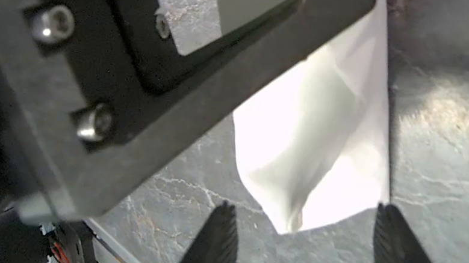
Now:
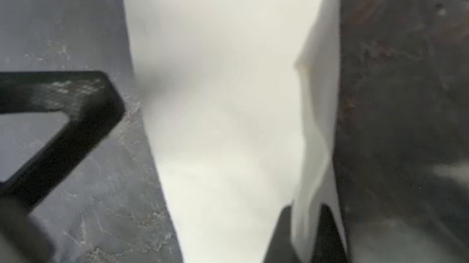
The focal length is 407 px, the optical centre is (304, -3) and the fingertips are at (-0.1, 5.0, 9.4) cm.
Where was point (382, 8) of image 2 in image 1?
out of view
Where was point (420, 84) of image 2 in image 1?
out of view
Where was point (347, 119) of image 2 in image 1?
[407, 6]
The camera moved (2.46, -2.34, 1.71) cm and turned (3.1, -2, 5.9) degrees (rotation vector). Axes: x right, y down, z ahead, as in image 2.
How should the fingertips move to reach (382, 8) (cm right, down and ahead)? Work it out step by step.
In image 1: out of view, so can't triangulate
Depth by eye ≈ 9.1 cm
Right of the camera = (x − centre x) × depth ÷ focal length = (382 − 304) × 9.1 ÷ 407 = 1.7 cm
Down from the camera = (y − centre y) × depth ÷ focal length = (8 − (-3)) × 9.1 ÷ 407 = 0.2 cm
From the fingertips = (right, down, depth) − fingertips = (1.7, 0.2, 9.1) − (-0.1, 5.0, 9.4) = (1.8, -4.8, -0.3) cm
Between the fingers? no
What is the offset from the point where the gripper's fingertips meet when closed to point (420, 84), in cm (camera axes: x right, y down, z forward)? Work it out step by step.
In image 1: out of view, so can't triangulate
Depth by eye ≈ 8.8 cm
Right of the camera = (x − centre x) × depth ÷ focal length = (420 − 304) × 8.8 ÷ 407 = 2.5 cm
Down from the camera = (y − centre y) × depth ÷ focal length = (84 − (-3)) × 8.8 ÷ 407 = 1.9 cm
From the fingertips = (right, down, depth) − fingertips = (2.5, 1.9, 8.8) − (-0.1, 5.0, 9.4) = (2.6, -3.1, -0.6) cm
Between the fingers? no
